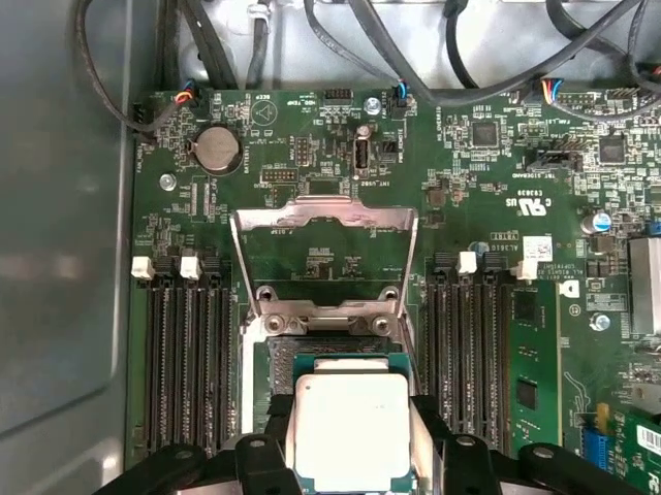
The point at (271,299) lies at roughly 18.3 cm from the camera.
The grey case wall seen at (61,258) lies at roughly 14.3 cm from the camera.
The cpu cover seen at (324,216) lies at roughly 18.7 cm from the camera.
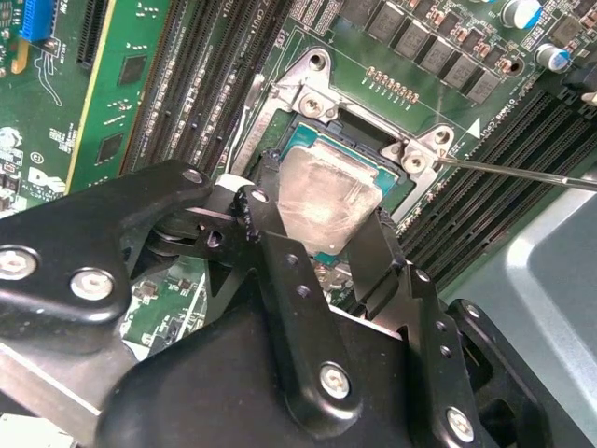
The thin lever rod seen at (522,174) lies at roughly 10.8 cm from the camera.
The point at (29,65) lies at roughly 13.0 cm from the camera.
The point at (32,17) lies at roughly 11.2 cm from the camera.
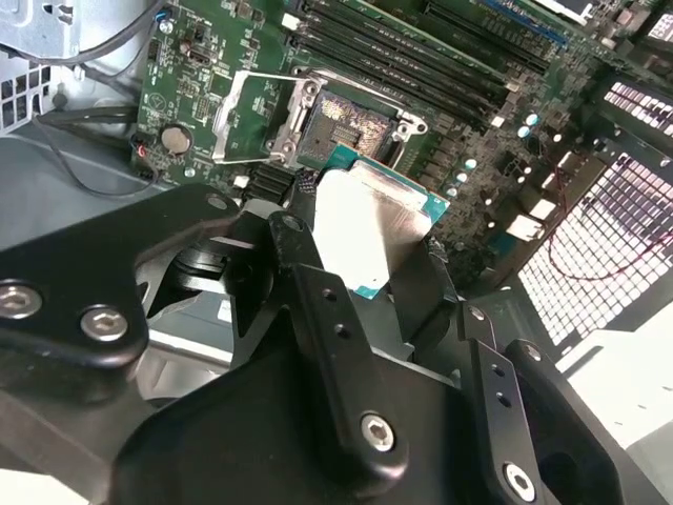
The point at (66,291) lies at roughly 6.2 cm from the camera.
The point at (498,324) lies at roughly 29.8 cm from the camera.
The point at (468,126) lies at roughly 29.6 cm from the camera.
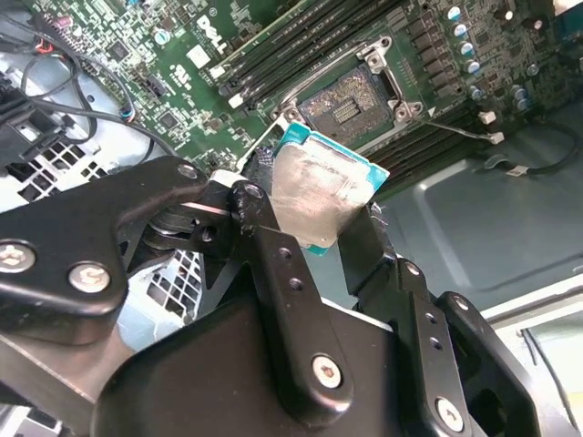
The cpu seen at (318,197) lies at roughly 14.6 cm from the camera.
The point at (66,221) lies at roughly 6.8 cm from the camera.
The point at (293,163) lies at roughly 13.8 cm from the camera.
